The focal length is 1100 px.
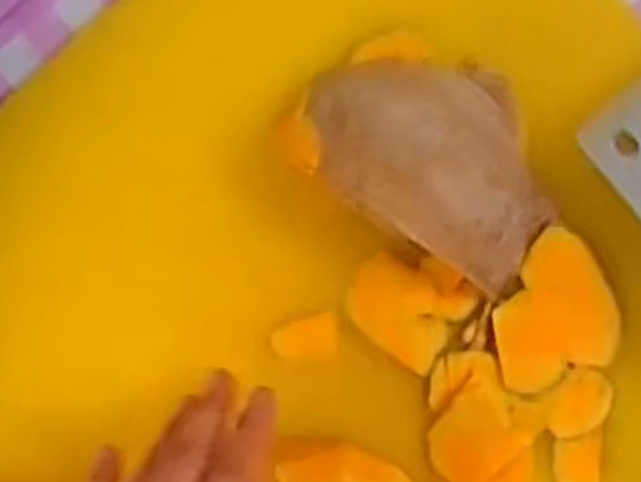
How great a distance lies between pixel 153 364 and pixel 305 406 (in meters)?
0.08

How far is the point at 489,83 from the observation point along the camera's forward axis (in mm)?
488

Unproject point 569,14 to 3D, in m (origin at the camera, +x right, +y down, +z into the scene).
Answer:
(0.109, -0.099, 0.477)

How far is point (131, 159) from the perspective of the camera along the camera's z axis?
0.55 metres

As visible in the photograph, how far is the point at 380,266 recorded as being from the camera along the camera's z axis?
0.51 metres

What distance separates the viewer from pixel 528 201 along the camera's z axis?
48.4cm

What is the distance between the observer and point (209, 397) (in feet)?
1.61

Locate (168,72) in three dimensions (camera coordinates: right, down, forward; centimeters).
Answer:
(-7.1, -7.9, 53.0)

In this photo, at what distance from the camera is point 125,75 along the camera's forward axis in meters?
0.53

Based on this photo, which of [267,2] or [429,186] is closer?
[429,186]

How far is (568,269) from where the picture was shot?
1.612 ft

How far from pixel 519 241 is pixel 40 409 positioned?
0.25 m

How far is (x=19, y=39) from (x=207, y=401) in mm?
197

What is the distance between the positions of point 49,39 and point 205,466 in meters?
0.22

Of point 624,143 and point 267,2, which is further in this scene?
point 267,2

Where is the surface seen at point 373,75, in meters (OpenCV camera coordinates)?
(0.023, -0.072, 0.484)

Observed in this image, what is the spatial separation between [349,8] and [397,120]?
0.07 m

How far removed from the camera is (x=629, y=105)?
465 millimetres

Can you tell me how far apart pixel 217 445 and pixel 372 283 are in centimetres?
10.3

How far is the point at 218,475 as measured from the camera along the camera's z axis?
44.9 cm

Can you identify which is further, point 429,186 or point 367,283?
point 367,283
